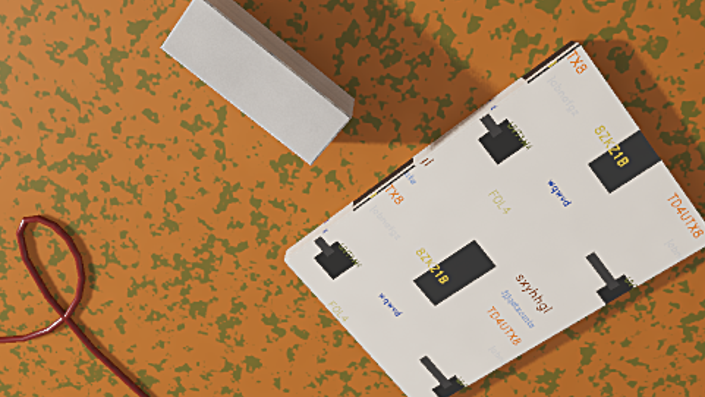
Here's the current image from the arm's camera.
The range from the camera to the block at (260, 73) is 28.7 cm.
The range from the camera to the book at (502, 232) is 34.1 cm.
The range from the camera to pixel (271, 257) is 36.7 cm.
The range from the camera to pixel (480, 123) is 32.1 cm.
